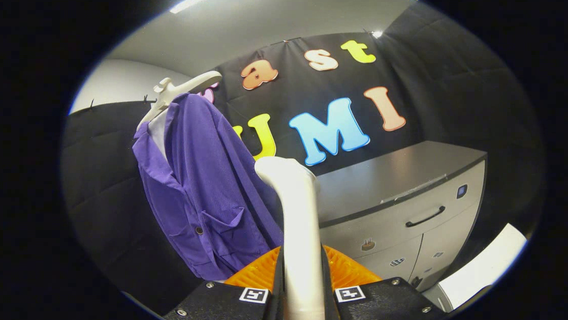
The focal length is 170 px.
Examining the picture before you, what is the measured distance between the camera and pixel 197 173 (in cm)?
34.7

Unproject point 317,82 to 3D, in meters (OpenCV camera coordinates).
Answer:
(0.170, -0.496, 0.820)

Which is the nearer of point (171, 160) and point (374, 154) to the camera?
point (171, 160)

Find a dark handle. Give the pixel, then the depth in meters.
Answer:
[429, 219], 0.249 meters

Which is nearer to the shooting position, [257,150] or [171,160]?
[171,160]

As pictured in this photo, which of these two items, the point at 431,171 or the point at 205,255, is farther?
the point at 205,255

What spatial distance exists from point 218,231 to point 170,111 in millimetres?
363

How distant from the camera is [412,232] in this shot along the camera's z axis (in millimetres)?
265

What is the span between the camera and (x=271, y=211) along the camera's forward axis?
37.4cm

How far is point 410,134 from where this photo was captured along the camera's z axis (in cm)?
70.0

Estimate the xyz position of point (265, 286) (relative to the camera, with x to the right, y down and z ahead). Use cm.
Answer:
(-1.3, 8.0, 6.6)

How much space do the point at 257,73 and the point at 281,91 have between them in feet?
0.79

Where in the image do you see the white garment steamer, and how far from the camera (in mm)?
(298, 225), 120 mm

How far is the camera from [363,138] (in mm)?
762

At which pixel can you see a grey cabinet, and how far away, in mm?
[402,189], 289 mm

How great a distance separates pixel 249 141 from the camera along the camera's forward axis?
89.1 cm

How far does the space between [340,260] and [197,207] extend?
0.34 m

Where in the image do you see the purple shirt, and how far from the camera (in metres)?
[204,189], 0.345 metres

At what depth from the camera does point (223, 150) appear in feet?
1.18

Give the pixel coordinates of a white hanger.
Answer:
(174, 90)

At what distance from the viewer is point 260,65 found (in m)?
0.90

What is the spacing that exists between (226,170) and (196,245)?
10.54 inches
